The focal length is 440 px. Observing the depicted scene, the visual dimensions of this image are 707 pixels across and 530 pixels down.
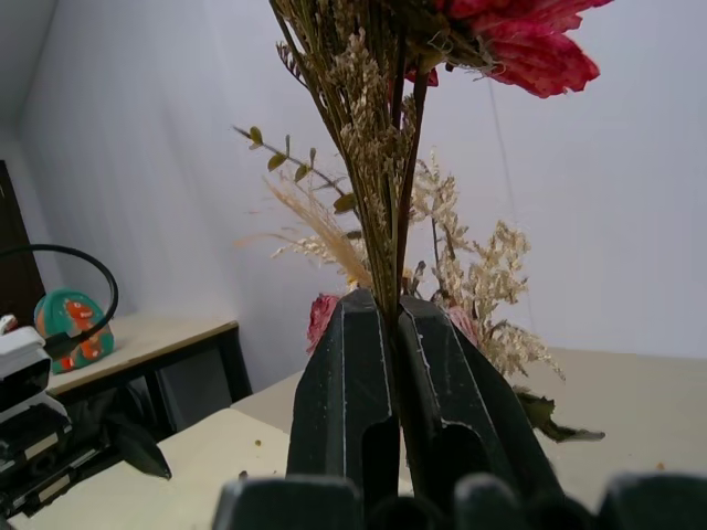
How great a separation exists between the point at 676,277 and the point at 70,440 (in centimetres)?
69.6

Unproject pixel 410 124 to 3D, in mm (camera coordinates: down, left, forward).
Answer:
(-30, -13, 94)

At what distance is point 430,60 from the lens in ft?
0.330

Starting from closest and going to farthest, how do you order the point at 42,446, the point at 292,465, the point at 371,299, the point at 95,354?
the point at 292,465
the point at 371,299
the point at 42,446
the point at 95,354

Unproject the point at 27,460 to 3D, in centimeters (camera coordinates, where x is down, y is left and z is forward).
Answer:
(11.9, 19.5, 26.1)

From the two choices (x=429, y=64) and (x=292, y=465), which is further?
(x=429, y=64)

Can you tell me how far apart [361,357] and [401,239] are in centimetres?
3.1

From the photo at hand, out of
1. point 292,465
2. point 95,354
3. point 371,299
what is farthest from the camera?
point 95,354

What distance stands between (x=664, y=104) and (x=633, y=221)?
0.154m

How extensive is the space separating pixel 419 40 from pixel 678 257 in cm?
63.8

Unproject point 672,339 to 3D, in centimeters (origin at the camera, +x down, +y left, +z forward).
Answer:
(10.4, -44.7, 60.0)

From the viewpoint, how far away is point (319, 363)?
2.80 inches

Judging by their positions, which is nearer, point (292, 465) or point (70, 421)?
point (292, 465)

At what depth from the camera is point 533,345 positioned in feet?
0.697

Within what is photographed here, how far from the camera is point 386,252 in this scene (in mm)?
90

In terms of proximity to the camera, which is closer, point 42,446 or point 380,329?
point 380,329

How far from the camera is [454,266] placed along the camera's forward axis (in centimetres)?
21.7

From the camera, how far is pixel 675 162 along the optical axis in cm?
55.5

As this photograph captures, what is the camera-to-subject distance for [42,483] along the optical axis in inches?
10.57

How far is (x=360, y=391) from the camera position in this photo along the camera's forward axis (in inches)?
2.50

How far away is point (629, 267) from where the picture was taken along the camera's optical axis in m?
0.622

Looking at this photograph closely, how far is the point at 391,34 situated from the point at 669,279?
654 mm

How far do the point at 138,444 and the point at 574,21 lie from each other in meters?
0.323
